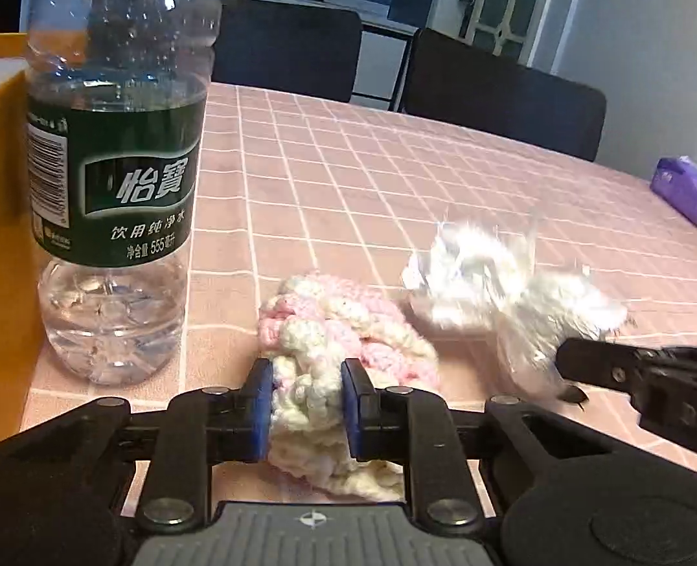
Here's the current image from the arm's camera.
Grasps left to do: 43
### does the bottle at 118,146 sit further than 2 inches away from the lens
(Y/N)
Y

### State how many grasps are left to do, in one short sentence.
There are 43 grasps left to do.

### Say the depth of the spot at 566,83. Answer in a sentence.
The z-distance from the camera to the spot at 566,83 is 29.9 inches.

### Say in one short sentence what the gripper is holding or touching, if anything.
The gripper's jaws are closed around a pink and cream knitted item.

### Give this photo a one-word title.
Grasp

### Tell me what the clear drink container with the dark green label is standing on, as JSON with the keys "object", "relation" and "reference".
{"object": "bottle", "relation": "on", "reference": "table with a checked cloth"}

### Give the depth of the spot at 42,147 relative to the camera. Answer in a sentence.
The spot at 42,147 is at a depth of 4.8 inches.

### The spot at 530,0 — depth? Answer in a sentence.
Looking through the camera, the spot at 530,0 is about 51.5 inches away.

